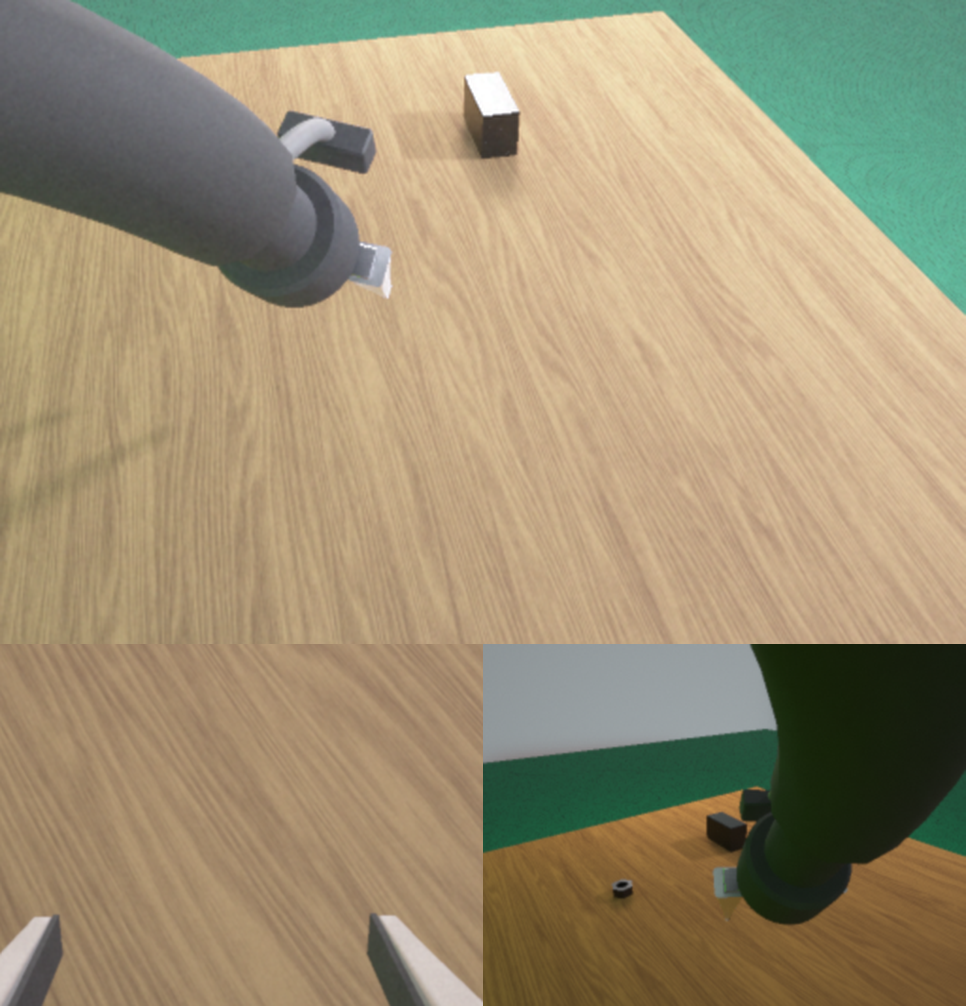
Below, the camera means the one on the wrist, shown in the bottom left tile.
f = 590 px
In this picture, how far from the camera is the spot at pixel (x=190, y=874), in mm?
about 225 millimetres
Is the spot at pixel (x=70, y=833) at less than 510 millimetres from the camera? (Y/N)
Y
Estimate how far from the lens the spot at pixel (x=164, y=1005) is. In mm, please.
about 212 millimetres
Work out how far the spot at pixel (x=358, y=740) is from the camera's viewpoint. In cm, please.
about 24.1 centimetres
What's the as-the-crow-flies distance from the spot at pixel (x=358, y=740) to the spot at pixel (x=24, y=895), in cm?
about 14.6 centimetres
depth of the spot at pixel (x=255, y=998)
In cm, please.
about 21.3 centimetres
